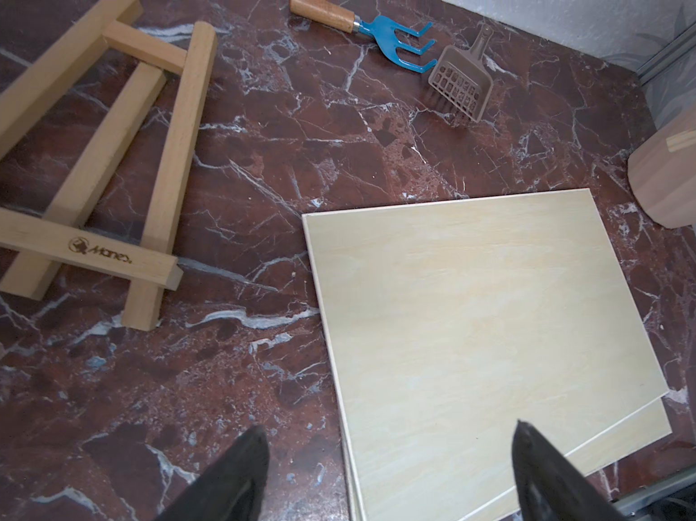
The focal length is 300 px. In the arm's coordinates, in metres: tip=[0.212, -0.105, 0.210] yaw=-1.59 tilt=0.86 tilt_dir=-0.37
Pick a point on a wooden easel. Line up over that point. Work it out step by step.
Wooden easel: at (46, 240)
Going straight down, the gripper lands at: (306, 400)
Error right in the picture ~ -0.182 m
Error up in the picture ~ 0.100 m
Picture right, in the arm's axes = (cos(yaw), sin(yaw)) = (cos(-1.59), sin(-1.59)) = (-0.019, -1.000)
Picture up, in the arm's axes = (-sin(yaw), cos(yaw)) = (1.000, -0.019)
Move = error right * picture right + error up * picture up = -0.182 * (-0.019, -1.000) + 0.100 * (1.000, -0.019) = (0.103, 0.180) m
Target = tip + move = (0.212, -0.105) + (0.103, 0.180) = (0.315, 0.075) m
Length of the move = sqrt(0.103**2 + 0.180**2) = 0.207 m
Lined up before moving (within 0.02 m)? 0.207 >= 0.02, so no
